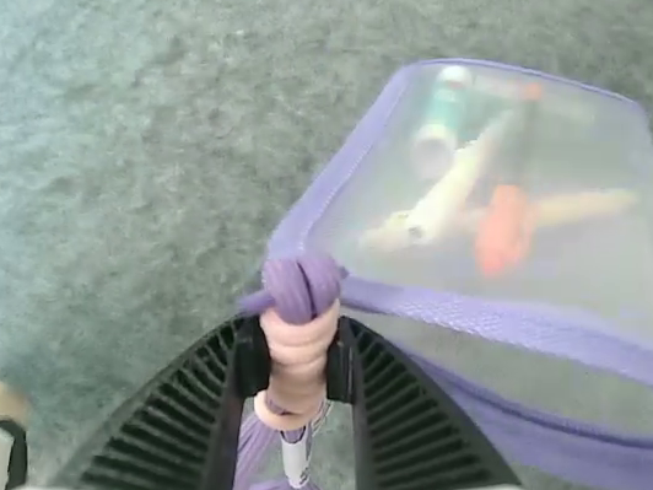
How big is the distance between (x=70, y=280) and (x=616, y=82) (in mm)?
307

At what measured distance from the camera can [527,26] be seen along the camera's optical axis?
0.312 m

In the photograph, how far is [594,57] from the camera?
0.304 meters

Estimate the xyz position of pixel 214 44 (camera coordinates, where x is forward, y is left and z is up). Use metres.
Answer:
(0.322, 0.065, 0.116)

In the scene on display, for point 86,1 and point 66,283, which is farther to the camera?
point 86,1

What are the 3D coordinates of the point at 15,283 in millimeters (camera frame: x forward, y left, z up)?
(286, 158, -19)

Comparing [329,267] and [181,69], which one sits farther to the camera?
[181,69]

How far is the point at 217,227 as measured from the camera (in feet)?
0.944

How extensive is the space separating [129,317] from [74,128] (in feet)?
0.377

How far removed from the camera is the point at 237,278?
279 millimetres

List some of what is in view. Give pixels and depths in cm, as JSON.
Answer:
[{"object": "grey carpet", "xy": [93, 129], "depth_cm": 31.0}]

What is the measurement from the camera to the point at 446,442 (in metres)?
0.091

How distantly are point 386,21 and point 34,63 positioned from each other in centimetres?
20.6

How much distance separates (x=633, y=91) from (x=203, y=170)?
0.236m

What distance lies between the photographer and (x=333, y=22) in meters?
0.321

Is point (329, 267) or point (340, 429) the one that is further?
point (340, 429)

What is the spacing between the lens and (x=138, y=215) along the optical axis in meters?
0.293

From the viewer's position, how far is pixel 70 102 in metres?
0.317
